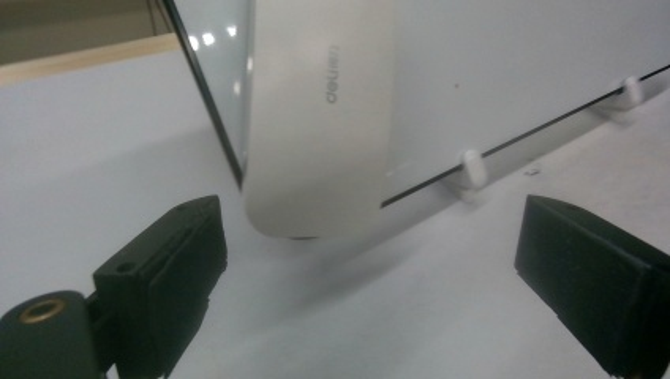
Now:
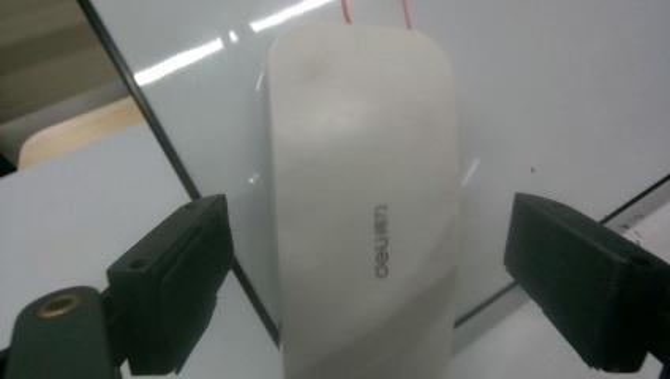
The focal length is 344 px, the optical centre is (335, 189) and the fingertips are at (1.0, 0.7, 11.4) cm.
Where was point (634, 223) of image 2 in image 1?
[542, 154]
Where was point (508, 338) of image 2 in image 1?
[434, 228]
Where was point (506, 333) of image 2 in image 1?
[433, 225]
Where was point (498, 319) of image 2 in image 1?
[424, 216]
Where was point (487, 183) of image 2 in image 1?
[418, 93]
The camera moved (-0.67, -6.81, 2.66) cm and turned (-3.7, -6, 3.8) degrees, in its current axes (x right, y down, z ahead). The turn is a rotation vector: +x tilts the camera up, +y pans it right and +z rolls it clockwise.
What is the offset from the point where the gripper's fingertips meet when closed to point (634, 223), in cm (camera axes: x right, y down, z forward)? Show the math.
Same point in image 1: (542, 154)
Lens distortion: small
With the camera's turn undone = (542, 154) rotated by (3.7, 6, -3.8) degrees = (593, 112)
Parallax in y = 112 - 223 = -111 px
Pixels from centre = 112 - 189 = -77 px
Depth = (focal length * move down - pixels from centre * move ahead) / parallax = (344 * (-6.81) - (-77) * 2.66) / (-111) = (-2342.64 - (-204.82)) / (-111) = -2137.82 / (-111) = 19.3 cm
Right of the camera ≈ 17.0 cm
Down from the camera ≈ 1.9 cm
Offset = (right, down, depth) - fingertips = (17.0, 1.9, 19.3) - (1.0, 0.7, 11.4) = (16.0, 1.2, 7.9) cm
Is that point where the fingertips would close? no
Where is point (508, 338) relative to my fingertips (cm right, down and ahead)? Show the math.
Same point in image 1: (434, 228)
Lens distortion: small
With the camera's turn undone = (434, 228) rotated by (3.7, 6, -3.8) degrees = (476, 199)
Parallax in y = 199 - 338 = -139 px
Pixels from centre = 199 - 189 = 10 px
Depth = (focal length * move down - pixels from centre * move ahead) / parallax = (344 * (-6.81) - 10 * 2.66) / (-139) = (-2342.64 - 26.6) / (-139) = -2369.24 / (-139) = 17.0 cm
Right of the camera = (x - centre x) * depth / focal length = (508 - 335) * 17.0 / 344 = 8.5 cm
Down from the camera = (y - centre y) * depth / focal length = (338 - 189) * 17.0 / 344 = 7.4 cm
Offset = (right, down, depth) - fingertips = (8.5, 7.4, 17.0) - (1.0, 0.7, 11.4) = (7.5, 6.7, 5.6) cm
Is that point where the fingertips would close? no
